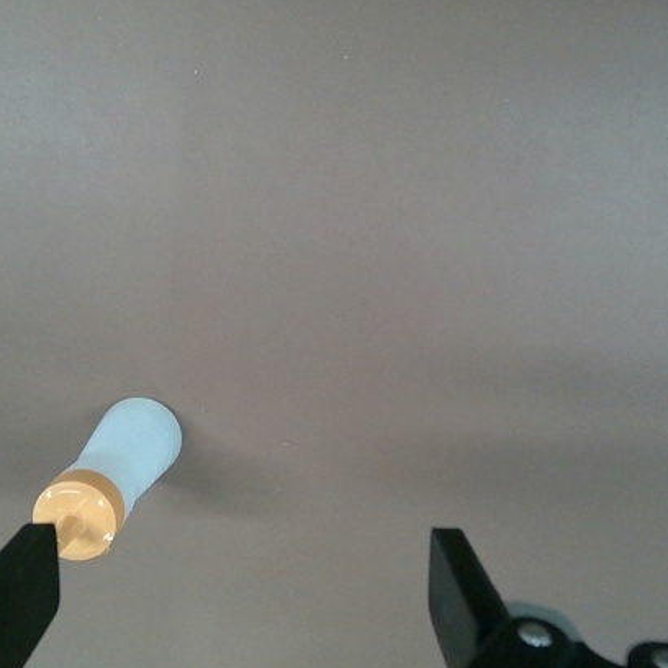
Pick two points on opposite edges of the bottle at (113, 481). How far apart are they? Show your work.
Actual span ≈ 4.8 cm
Opposite edges: (80, 455), (136, 500)
Span in pixels = sqrt((136 - 80)^2 + (500 - 455)^2) = 72 px
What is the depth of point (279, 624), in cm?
56.4
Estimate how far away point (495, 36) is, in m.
0.481
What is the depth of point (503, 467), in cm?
53.2
